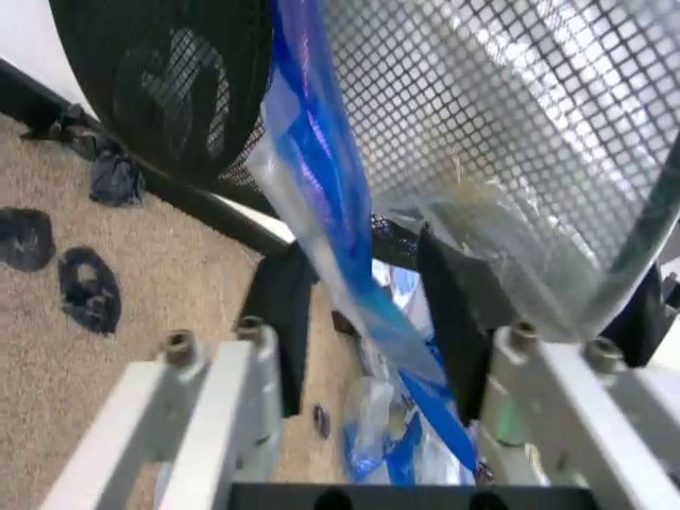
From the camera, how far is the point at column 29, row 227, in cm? 37 cm
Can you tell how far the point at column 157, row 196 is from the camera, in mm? 529 mm
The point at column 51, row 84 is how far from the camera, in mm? 391 mm
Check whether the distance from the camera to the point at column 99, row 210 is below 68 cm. Yes
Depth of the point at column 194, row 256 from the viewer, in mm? 558 mm
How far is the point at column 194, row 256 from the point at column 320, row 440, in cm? 35 cm
